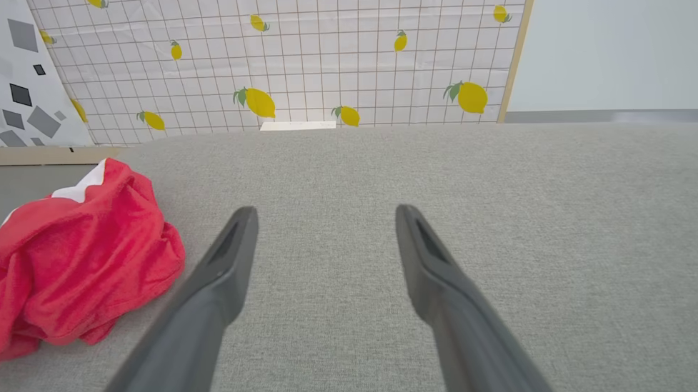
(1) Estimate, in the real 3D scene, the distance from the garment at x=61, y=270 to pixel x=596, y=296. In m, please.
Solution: 0.371 m.
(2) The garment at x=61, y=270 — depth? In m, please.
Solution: 0.208 m.
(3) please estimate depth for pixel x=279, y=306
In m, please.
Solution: 0.255 m.
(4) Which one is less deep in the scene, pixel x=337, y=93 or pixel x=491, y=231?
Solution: Pixel x=491, y=231.
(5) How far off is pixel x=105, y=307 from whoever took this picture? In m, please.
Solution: 0.216 m.
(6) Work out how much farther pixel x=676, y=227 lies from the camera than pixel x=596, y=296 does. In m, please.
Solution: 0.055 m.
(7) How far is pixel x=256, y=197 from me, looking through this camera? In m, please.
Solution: 0.355 m.
